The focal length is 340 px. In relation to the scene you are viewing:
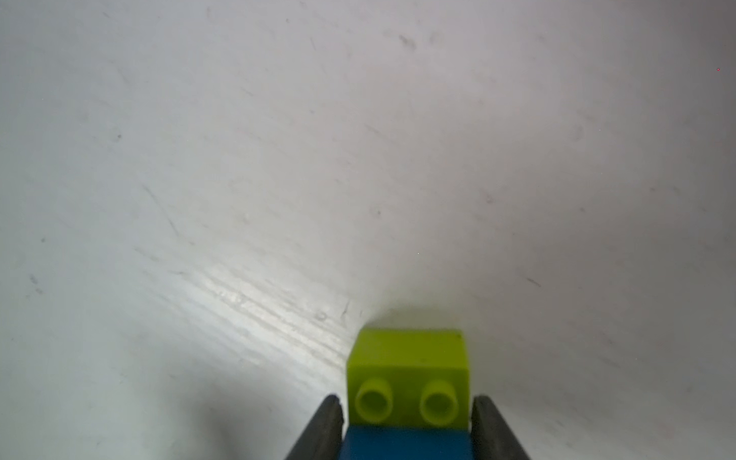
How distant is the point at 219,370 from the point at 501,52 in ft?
0.41

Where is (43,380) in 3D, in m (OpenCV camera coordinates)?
(-0.109, 0.047, 0.126)

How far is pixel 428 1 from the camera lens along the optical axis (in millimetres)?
88

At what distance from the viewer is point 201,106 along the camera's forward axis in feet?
0.33

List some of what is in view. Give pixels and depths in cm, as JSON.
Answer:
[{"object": "lime green brick", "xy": [406, 372], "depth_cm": 8.5}, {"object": "table", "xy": [227, 132], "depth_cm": 10.1}]

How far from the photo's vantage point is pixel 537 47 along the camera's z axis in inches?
3.41

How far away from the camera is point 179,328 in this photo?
0.382ft

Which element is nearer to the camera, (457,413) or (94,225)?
(457,413)

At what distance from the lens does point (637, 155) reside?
0.09 meters

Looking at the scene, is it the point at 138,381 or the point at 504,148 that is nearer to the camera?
the point at 504,148

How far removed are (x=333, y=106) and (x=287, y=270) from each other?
0.05 meters

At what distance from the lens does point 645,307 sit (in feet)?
0.31

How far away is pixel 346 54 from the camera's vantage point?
93mm

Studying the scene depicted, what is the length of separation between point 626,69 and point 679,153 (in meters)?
0.03

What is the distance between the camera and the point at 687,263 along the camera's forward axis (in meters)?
0.09

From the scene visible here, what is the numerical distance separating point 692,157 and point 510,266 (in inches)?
2.24

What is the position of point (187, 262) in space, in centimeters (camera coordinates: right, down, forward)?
(-5.5, 0.9, 11.1)
